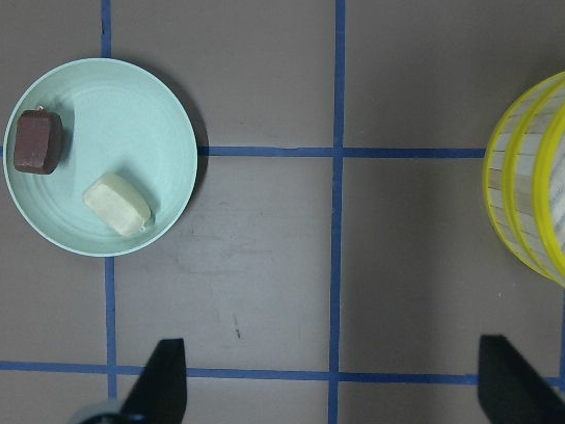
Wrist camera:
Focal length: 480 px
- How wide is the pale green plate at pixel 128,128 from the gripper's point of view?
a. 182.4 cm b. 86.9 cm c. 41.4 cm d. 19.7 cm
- d. 19.7 cm
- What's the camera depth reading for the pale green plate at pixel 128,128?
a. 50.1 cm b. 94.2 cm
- a. 50.1 cm
